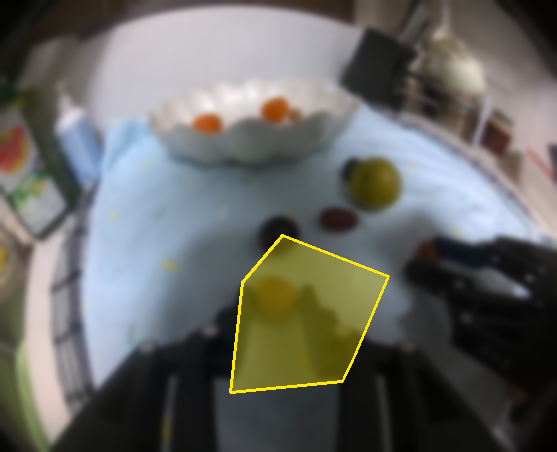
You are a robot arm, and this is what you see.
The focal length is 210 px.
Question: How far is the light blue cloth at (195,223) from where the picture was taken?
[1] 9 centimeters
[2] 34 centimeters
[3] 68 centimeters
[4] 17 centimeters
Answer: [4] 17 centimeters

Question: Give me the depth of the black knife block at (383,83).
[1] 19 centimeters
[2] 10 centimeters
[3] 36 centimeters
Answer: [3] 36 centimeters

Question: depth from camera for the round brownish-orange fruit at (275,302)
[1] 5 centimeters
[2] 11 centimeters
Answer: [2] 11 centimeters

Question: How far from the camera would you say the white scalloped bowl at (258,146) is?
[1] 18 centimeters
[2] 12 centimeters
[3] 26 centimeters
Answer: [1] 18 centimeters

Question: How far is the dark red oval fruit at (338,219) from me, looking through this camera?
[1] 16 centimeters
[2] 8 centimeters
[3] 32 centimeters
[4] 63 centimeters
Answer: [1] 16 centimeters

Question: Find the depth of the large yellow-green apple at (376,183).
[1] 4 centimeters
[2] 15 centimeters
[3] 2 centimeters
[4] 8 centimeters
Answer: [2] 15 centimeters

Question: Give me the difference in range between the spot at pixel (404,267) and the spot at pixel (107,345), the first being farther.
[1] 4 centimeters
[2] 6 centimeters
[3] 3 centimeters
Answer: [1] 4 centimeters

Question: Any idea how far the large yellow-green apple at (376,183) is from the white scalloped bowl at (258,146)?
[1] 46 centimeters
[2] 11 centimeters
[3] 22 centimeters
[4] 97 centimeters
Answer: [2] 11 centimeters

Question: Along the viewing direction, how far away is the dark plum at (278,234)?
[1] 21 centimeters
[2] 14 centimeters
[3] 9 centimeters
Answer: [2] 14 centimeters

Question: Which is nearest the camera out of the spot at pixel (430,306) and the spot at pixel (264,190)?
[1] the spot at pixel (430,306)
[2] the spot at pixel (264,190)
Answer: [1] the spot at pixel (430,306)

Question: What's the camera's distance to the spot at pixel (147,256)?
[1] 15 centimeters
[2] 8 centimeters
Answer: [1] 15 centimeters

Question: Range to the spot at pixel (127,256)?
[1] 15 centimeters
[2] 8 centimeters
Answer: [1] 15 centimeters

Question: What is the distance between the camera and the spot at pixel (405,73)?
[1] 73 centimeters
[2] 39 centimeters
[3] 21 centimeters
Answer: [2] 39 centimeters

